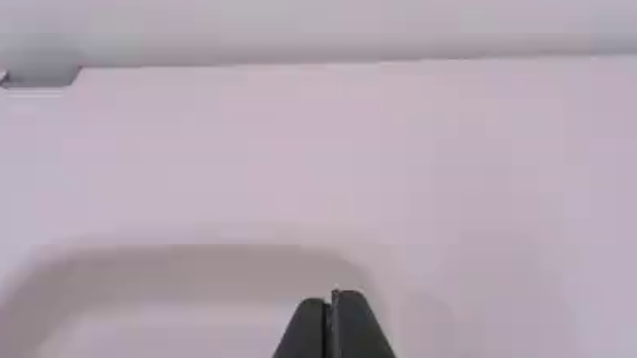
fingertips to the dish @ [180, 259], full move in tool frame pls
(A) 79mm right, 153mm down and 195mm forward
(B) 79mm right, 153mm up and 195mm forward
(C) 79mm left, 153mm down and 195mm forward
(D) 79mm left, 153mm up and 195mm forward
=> (C)
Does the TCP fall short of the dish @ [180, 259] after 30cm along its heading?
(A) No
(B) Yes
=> (A)
